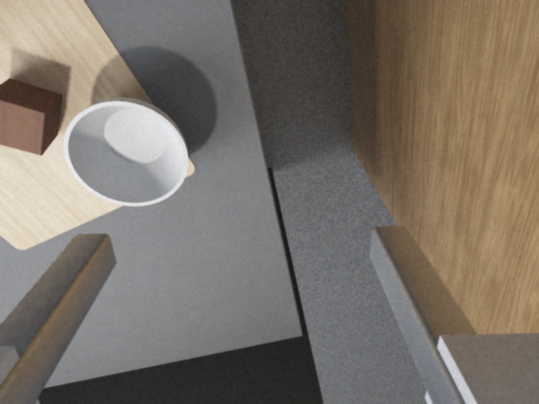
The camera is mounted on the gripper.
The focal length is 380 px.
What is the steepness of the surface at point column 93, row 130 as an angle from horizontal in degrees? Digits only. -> 53
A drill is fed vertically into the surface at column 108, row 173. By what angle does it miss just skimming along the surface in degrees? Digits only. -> 29
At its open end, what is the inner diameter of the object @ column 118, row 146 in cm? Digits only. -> 11.6
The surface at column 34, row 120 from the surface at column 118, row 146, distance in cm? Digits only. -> 9.0
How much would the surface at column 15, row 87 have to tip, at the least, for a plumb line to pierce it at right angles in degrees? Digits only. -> 90
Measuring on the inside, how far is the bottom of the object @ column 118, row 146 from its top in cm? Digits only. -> 4.9
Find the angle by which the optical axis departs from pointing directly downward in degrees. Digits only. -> 36
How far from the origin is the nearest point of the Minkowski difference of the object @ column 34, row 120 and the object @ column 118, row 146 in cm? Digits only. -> 2.1
